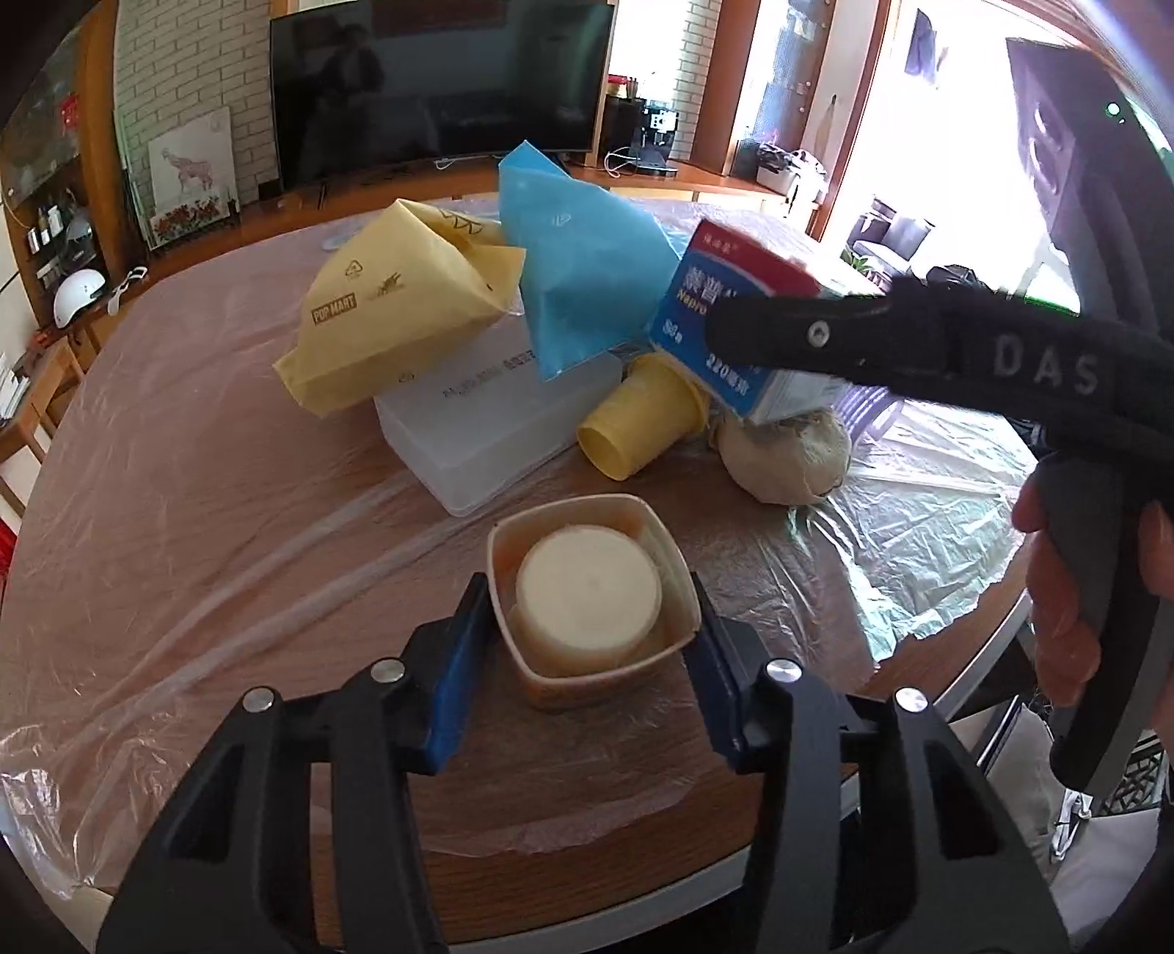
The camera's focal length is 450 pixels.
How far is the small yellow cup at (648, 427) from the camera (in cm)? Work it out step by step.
Real span: about 2.5 cm
Edge pixels: (610, 395), (670, 446)
Span in the image = sqrt((670 - 610)^2 + (446 - 395)^2) = 79 px
Depth = focal length * real span / span in the image = 450 * 2.5 / 79 = 14.2 cm
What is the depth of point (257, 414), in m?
0.150
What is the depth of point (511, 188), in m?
0.142
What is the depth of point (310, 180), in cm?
109.0
